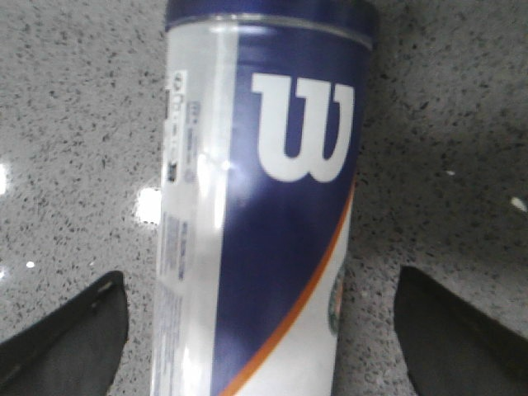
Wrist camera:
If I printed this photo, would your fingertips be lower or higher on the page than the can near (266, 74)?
lower
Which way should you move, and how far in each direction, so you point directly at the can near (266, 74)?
0.2 cm left, 6.0 cm up
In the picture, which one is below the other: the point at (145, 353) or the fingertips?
the point at (145, 353)
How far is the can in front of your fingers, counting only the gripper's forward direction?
approx. 2.2 cm
